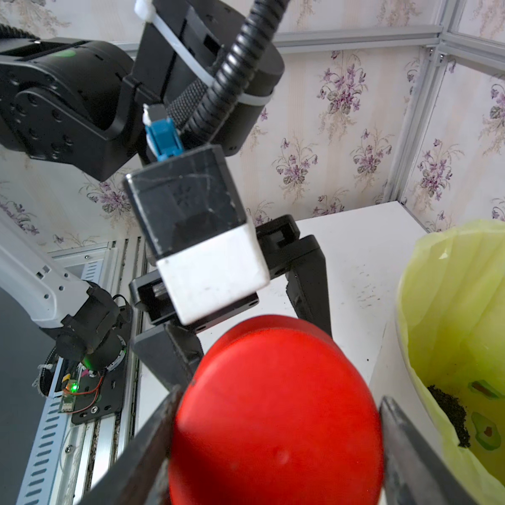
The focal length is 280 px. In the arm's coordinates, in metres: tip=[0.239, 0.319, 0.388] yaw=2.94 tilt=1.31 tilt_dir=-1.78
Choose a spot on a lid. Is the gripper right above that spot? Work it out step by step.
Lid: pixel (276, 407)
Where the gripper would land: (284, 412)
Offset right in the picture ≈ -0.003 m
Offset up in the picture ≈ -0.005 m
Picture right, in the arm's axes = (cos(yaw), sin(yaw)) = (cos(2.94), sin(2.94)) = (-0.980, 0.200)
Picture up, in the arm's axes = (-sin(yaw), cos(yaw)) = (-0.200, -0.980)
Move = offset right * picture right + offset up * picture up = -0.003 * (-0.980, 0.200) + (-0.005) * (-0.200, -0.980) = (0.004, 0.004) m
New position = tip + move = (0.239, 0.319) + (0.004, 0.004) = (0.243, 0.323) m
Length of the move = sqrt(0.004^2 + 0.004^2) = 0.006 m
Lined up (within 0.02 m)? 0.006 < 0.02, so yes
